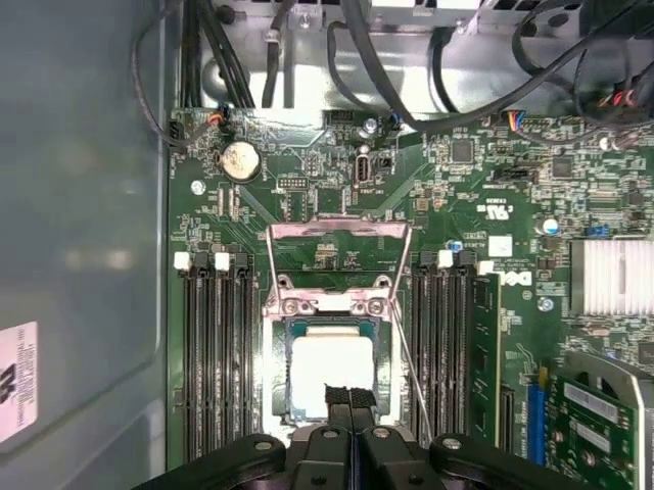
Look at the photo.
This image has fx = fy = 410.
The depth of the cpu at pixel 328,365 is nine inches.
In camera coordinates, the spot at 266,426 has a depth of nine inches.
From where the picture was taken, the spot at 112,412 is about seven inches away.
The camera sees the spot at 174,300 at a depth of nine inches.
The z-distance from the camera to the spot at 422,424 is nine inches.
